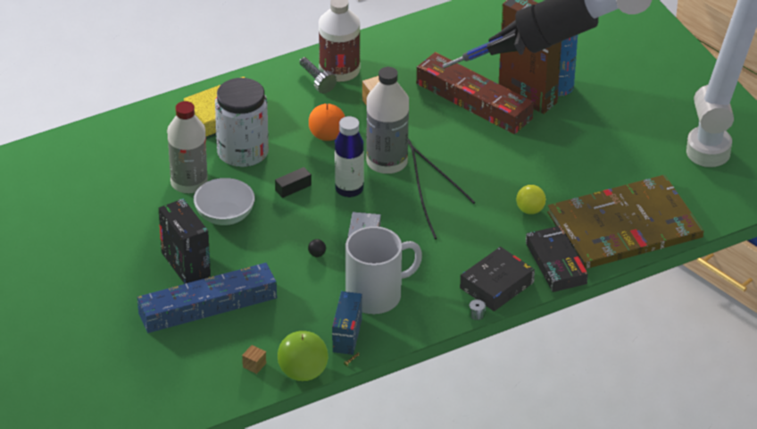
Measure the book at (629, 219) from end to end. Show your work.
True size ≈ 20.5 cm
Edges: (567, 237), (686, 204)
Size in pixels = √((686 − 567)² + (237 − 204)²) = 123 px
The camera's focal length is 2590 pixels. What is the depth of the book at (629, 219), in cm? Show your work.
Distance from the camera = focal length × true size ÷ size in pixels = 2590 × 20.5 ÷ 123 = 431.7 cm
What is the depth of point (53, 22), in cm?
572.4
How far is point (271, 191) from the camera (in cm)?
412.8
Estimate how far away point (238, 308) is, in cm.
393.3
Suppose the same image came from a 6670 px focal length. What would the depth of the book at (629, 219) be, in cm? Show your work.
Distance from the camera = focal length × true size ÷ size in pixels = 6670 × 20.5 ÷ 123 = 1111.7 cm
